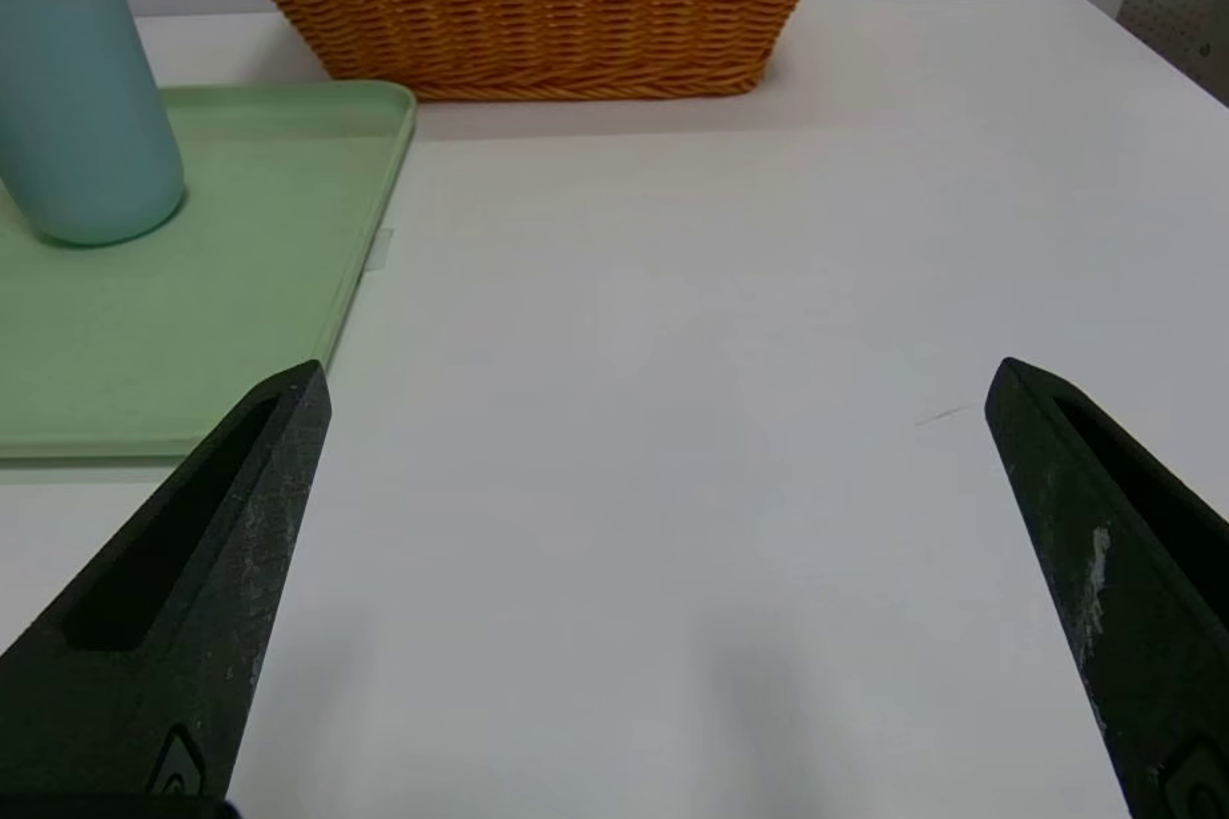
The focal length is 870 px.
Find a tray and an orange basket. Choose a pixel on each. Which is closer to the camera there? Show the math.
Tray: pixel (123, 341), depth ~ 31.1 cm
Orange basket: pixel (534, 12), depth ~ 40.8 cm
Depths: 31.1 < 40.8
Answer: tray
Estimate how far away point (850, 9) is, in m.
0.541
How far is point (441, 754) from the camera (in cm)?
19.7
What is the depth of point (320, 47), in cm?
43.5
